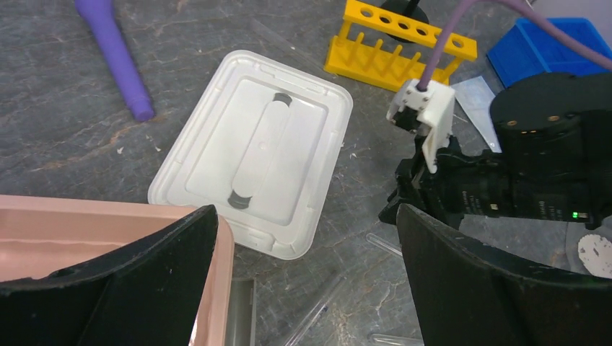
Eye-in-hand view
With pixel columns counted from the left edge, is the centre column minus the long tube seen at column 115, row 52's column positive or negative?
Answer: positive
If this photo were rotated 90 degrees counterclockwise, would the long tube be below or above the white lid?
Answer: below
